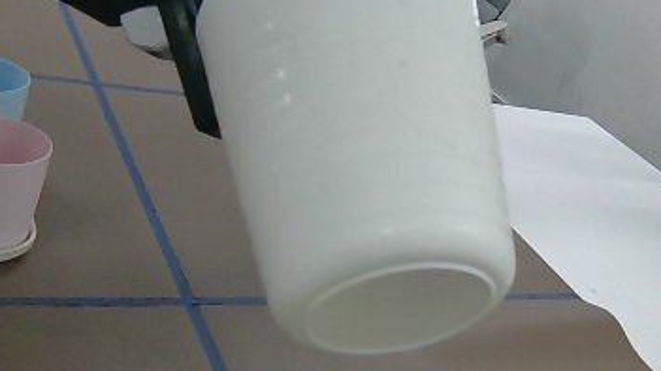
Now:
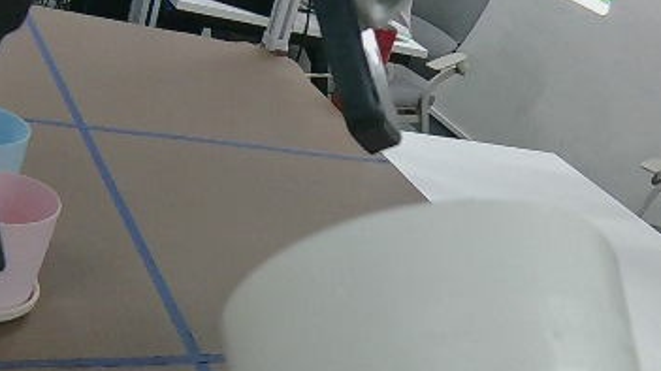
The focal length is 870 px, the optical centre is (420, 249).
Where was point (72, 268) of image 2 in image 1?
[74, 214]
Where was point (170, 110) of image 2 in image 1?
hidden
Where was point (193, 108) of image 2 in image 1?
hidden
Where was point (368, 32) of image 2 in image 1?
moved
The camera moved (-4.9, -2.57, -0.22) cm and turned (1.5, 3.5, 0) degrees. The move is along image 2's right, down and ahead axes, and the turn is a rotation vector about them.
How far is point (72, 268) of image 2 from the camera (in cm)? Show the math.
In image 1: (74, 214)
Lens distortion: small
Corrected for the turn = (74, 214) rotated by (-1.5, -3.5, 0) degrees = (11, 236)
Shift in x = 11 - 72 = -61 px
Pixels from centre = 11 - 420 = -409 px
Depth = (focal length * move right - pixels from centre * move ahead) / shift = (870 * (-4.9) - (-409) * (-0.22)) / (-61) = (-4263 - 89.98) / (-61) = -4352.98 / (-61) = 71.4 cm
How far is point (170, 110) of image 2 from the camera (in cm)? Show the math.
In image 1: hidden, so can't triangulate
Depth by eye: about 106.2 cm
